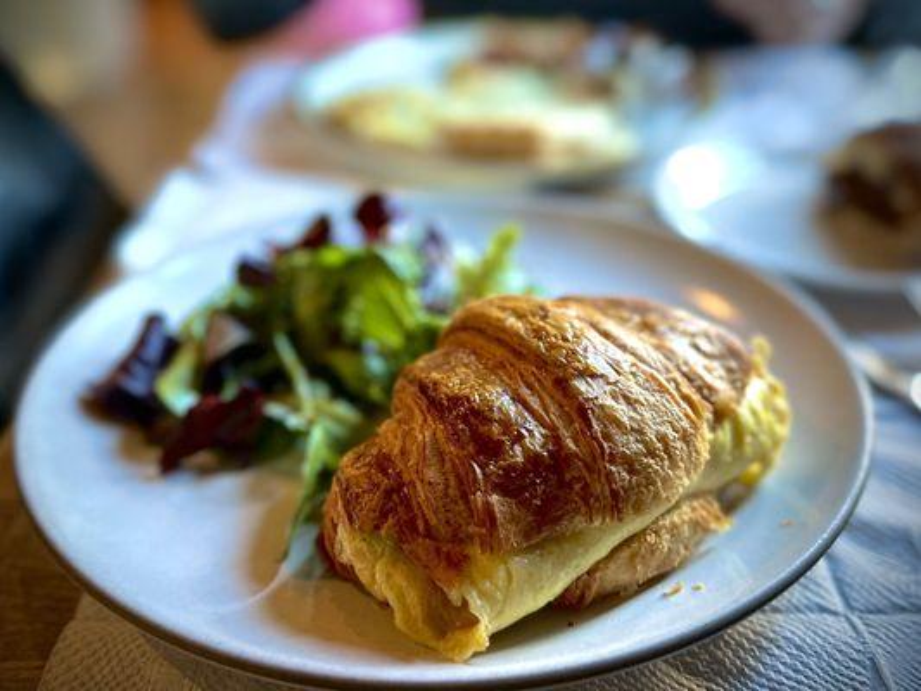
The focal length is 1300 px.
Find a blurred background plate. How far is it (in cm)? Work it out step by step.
Pixel: (417, 71)
Endpoints: (306, 68), (593, 182)
Apparent span = √((593 − 306)² + (182 − 68)²) = 309 px
Actual span ≈ 18.7 cm
Distance from the camera = focal length × actual span ÷ apparent span = 1300 × 18.7 ÷ 309 = 78.7 cm
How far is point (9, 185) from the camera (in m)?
0.632
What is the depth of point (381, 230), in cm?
53.2
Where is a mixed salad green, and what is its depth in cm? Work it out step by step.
Pixel: (301, 346)
Endpoints: (146, 429), (515, 232)
Apparent span = √((515 − 146)² + (429 − 232)²) = 418 px
Actual span ≈ 15.6 cm
Distance from the camera = focal length × actual span ÷ apparent span = 1300 × 15.6 ÷ 418 = 48.5 cm
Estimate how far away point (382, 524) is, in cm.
35.8
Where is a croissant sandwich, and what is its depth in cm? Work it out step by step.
Pixel: (550, 462)
Endpoints: (332, 562), (764, 358)
Apparent span = √((764 − 332)² + (562 − 358)²) = 478 px
Actual span ≈ 13.4 cm
Distance from the camera = focal length × actual span ÷ apparent span = 1300 × 13.4 ÷ 478 = 36.4 cm
